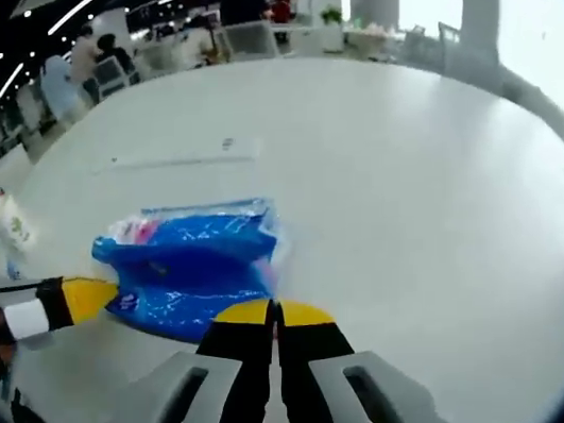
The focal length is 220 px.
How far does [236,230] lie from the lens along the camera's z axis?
13.2cm

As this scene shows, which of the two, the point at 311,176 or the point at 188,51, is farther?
the point at 188,51

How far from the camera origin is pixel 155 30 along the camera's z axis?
1.902 m

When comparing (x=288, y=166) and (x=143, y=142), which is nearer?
(x=288, y=166)

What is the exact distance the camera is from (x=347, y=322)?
0.416 feet

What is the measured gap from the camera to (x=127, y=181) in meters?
0.236

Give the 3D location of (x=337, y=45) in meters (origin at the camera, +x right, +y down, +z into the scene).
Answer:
(0.738, -2.125, 2.264)

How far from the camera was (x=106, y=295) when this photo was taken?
114 millimetres

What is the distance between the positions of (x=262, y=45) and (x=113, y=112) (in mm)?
1439

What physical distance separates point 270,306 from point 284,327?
21 millimetres

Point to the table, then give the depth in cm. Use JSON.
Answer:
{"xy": [427, 197], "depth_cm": 19.2}

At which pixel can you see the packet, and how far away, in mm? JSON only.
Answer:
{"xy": [194, 265], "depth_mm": 130}

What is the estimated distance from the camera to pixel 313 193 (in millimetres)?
202

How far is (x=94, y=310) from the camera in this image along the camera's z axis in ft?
0.326

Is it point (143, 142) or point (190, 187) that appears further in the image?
point (143, 142)

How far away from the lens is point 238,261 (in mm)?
132

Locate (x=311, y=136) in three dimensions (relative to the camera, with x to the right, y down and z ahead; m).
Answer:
(0.037, -0.093, 0.268)

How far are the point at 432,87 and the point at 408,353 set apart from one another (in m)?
0.645

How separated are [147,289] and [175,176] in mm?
141
